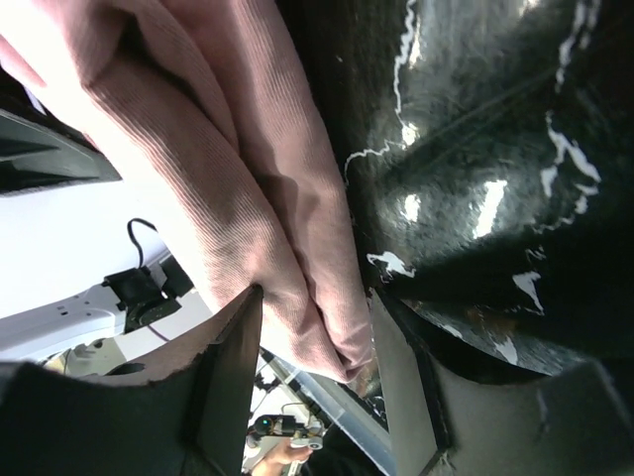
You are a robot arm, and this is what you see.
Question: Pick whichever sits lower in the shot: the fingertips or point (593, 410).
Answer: In the shot, point (593, 410) appears lower than the fingertips.

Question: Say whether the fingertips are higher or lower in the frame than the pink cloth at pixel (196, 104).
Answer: The fingertips are lower in the frame.

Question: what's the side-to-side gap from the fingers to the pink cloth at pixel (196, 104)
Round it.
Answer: 3 cm left or so.

